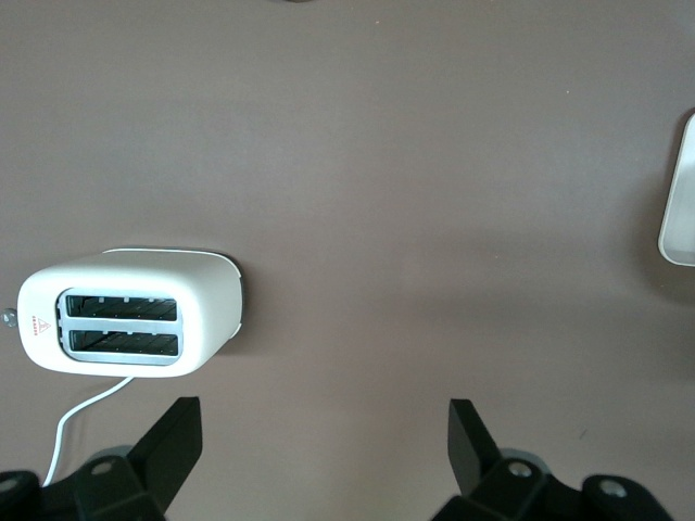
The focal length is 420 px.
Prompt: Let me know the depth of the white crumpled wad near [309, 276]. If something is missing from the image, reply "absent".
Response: absent

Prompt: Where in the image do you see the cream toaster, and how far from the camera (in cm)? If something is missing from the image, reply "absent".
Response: [131, 316], 49.8 cm

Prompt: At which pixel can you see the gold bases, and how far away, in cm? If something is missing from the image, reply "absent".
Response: absent

